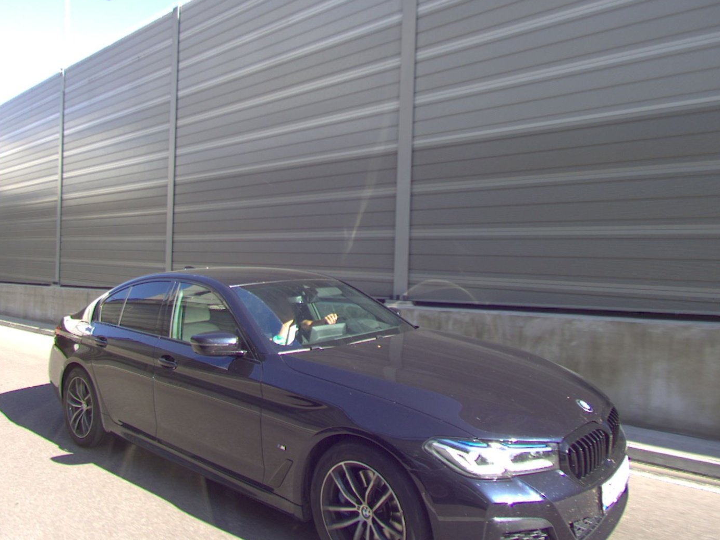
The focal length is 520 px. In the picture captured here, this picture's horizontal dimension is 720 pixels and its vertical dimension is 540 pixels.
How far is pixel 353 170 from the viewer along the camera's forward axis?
21.4 feet

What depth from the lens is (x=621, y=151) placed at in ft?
15.4

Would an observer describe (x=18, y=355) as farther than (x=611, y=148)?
Yes

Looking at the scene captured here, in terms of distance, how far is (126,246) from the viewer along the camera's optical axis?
32.9 feet

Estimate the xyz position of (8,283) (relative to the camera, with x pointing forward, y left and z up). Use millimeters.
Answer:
(14618, 10329, -401)

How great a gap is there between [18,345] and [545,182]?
9.69 metres

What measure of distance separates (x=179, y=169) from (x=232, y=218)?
1785mm

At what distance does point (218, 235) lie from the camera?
8.25 m

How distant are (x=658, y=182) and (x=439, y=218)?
205 cm

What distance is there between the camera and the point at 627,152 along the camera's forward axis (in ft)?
15.4

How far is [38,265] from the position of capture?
1293 cm

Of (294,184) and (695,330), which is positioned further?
(294,184)

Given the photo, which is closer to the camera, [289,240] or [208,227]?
[289,240]

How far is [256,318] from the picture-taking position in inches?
188

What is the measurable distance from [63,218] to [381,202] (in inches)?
366

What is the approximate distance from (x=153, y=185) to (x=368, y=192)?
511cm

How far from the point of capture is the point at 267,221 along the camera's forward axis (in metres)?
7.50

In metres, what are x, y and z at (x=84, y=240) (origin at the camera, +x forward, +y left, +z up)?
(11.31, 6.21, 0.65)

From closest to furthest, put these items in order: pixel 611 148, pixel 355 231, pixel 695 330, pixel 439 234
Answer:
pixel 695 330
pixel 611 148
pixel 439 234
pixel 355 231

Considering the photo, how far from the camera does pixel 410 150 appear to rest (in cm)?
600

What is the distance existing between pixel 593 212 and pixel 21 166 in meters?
14.7

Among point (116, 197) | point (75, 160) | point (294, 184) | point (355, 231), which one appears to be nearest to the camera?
point (355, 231)

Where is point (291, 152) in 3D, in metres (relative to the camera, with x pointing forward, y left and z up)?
(7.23, 0.97, 1.60)
